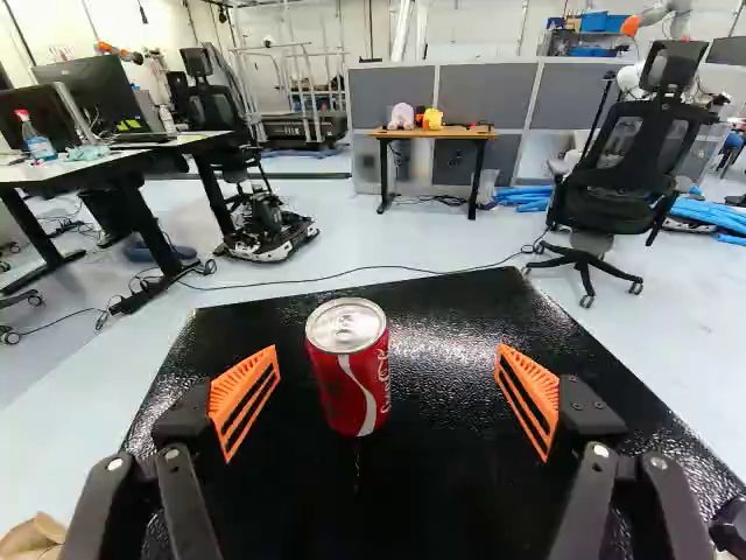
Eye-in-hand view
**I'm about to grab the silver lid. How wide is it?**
0.051 m

